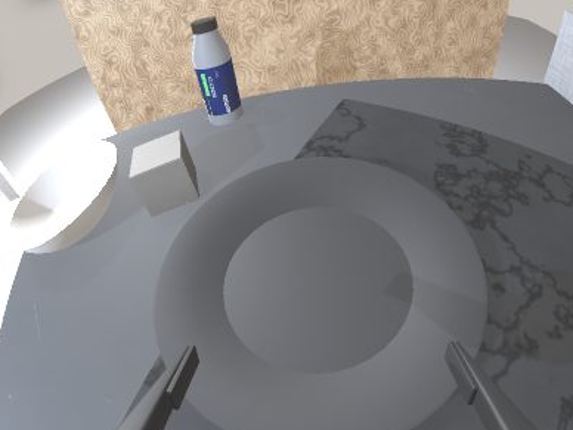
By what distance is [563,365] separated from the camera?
14.6cm

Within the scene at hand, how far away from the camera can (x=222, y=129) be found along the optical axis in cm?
39.2

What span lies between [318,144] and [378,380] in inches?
9.78

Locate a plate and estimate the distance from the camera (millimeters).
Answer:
(321, 305), 211 millimeters

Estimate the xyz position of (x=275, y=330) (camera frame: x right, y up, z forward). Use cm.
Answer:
(-0.8, -7.6, 20.3)

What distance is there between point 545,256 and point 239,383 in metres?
0.26

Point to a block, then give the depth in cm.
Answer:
[164, 173], 27.4 cm

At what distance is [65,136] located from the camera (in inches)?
82.84

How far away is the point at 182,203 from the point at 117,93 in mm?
450

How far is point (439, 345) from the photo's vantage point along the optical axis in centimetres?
16.9

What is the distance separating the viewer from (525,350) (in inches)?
6.40

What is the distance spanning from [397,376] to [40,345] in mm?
307

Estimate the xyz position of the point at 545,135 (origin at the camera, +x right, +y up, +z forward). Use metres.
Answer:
(0.344, 0.122, 0.324)

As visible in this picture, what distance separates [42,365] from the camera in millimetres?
208

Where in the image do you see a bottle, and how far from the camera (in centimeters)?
(216, 73), 34.6 centimeters

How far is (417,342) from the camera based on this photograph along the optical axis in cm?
17.7

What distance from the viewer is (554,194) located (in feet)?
0.83

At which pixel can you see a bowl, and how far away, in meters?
(65, 200), 0.343 meters
